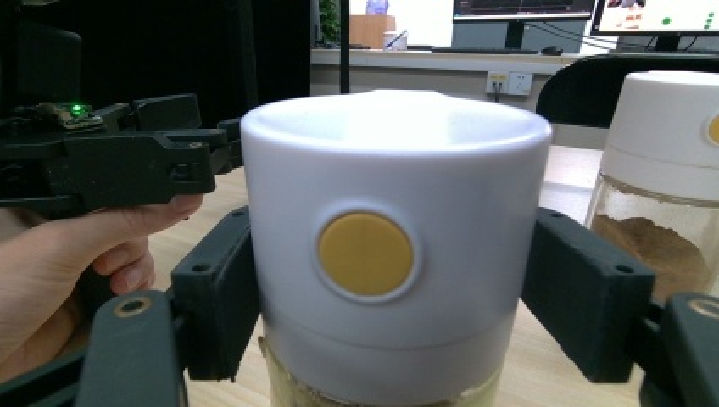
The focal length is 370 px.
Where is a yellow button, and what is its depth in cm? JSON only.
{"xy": [365, 253], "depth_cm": 5.9}
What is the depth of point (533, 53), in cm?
150.4
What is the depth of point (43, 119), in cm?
15.1
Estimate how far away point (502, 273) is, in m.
0.067
